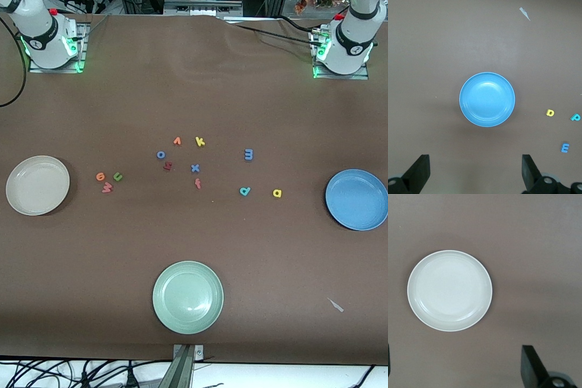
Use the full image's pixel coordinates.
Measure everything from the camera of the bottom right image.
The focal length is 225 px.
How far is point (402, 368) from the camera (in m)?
0.59
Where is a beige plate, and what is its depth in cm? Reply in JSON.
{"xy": [449, 290], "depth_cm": 54.5}
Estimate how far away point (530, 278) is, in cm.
54.9
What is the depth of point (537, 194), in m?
0.51
